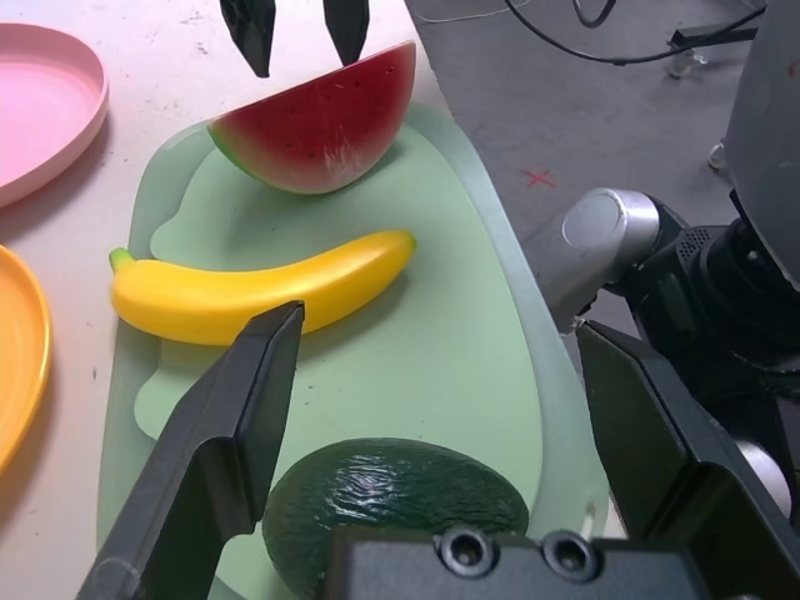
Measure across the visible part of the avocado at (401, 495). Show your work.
Real span ≈ 7.3 cm
Edge pixels: (264, 541), (487, 467)
Apparent span = √((487 − 264)² + (541 − 467)²) = 235 px
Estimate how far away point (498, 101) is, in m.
1.660
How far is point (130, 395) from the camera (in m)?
0.219
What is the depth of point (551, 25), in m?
1.920
